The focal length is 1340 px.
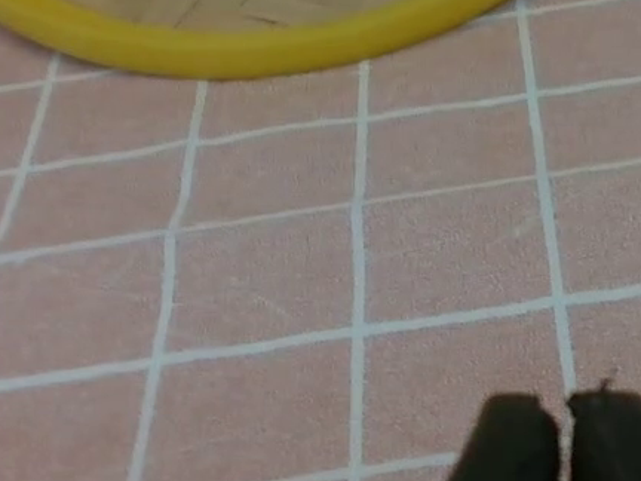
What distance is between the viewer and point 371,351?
308 mm

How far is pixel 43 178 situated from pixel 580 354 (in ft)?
0.520

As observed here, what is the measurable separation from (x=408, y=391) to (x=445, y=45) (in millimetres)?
124

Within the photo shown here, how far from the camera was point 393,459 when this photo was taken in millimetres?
286

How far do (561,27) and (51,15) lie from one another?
0.483ft

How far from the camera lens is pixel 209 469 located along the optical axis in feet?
0.967

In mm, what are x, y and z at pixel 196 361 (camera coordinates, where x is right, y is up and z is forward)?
(-28, -27, 317)

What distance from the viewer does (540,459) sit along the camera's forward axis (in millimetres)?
101

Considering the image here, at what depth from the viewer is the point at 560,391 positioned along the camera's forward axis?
28.8 centimetres

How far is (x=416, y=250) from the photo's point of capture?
12.86 inches

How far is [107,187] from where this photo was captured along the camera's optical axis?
0.367 m

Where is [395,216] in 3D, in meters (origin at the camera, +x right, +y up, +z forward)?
(0.019, 0.006, 0.336)

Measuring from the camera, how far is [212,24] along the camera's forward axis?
1.307 feet

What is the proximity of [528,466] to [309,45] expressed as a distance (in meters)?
0.290

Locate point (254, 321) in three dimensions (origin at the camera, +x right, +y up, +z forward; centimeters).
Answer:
(-1.5, -1.9, 32.2)

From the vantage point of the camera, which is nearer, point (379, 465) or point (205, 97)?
point (379, 465)

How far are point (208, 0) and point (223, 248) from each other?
97 mm

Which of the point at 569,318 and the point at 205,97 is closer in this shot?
the point at 569,318

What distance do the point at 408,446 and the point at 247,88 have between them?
5.38 inches

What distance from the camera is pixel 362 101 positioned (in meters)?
0.371
